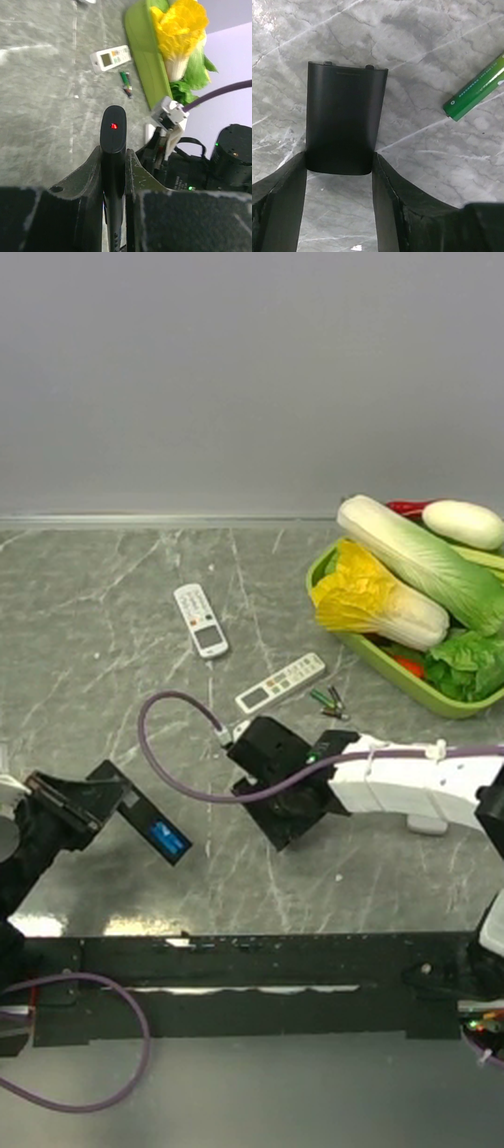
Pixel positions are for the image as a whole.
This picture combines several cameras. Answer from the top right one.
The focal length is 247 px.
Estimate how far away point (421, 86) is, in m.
0.13
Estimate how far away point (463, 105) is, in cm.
12.4
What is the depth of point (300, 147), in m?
0.15
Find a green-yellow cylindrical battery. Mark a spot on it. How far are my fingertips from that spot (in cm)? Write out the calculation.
Where the fingertips would meet: pixel (338, 159), depth ≈ 14.9 cm
Green-yellow cylindrical battery: pixel (483, 83), depth ≈ 11.9 cm
Forward = object depth − fingertip depth = 11.9 − 14.9 = -3.0 cm
Right of the fingertips ≈ 7.2 cm
Down from the fingertips ≈ -4.1 cm
Distance = √(forward² + right² + down²) = √((-3.0)² + 7.2² + (-4.1)²) = 8.8 cm
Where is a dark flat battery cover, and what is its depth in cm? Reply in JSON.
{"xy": [346, 105], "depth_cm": 12.4}
